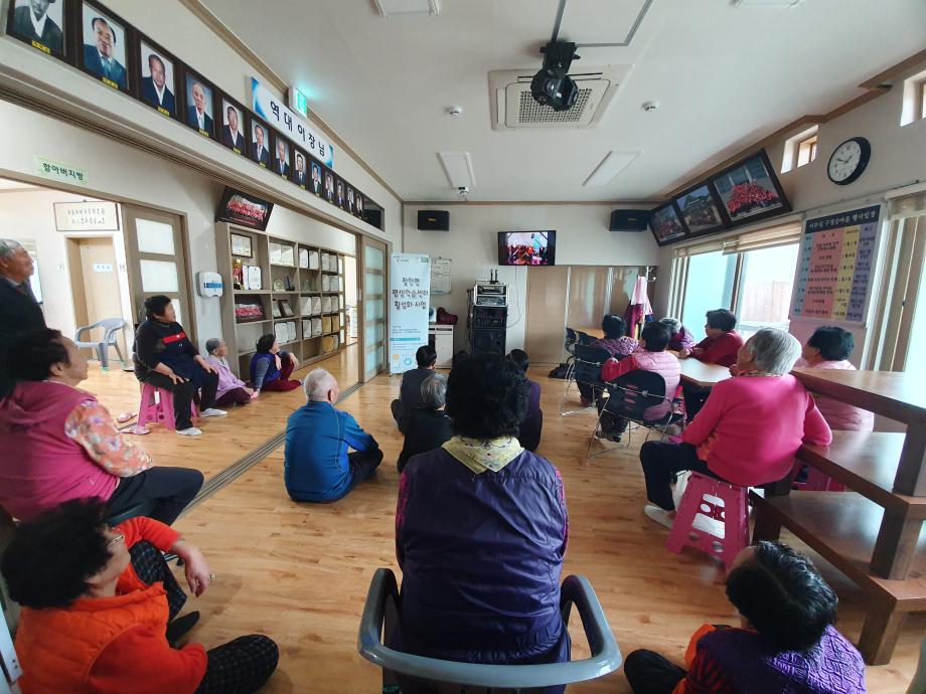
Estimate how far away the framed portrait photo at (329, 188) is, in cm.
351.6
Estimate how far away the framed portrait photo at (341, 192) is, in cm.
377.3
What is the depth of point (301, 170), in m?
2.982
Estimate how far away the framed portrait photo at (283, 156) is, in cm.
270.5
